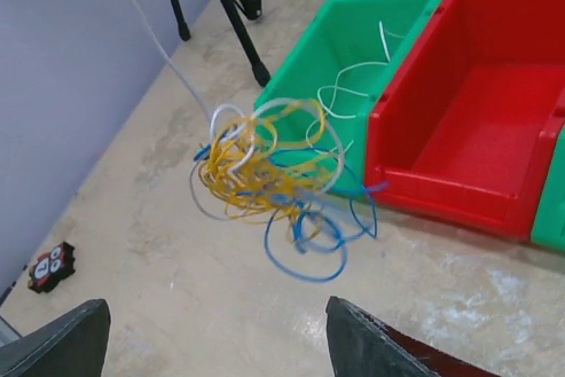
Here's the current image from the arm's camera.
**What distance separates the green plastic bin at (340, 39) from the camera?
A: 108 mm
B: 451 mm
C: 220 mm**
B

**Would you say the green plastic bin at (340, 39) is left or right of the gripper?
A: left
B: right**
B

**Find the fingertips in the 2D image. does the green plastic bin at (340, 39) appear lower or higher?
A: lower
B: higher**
B

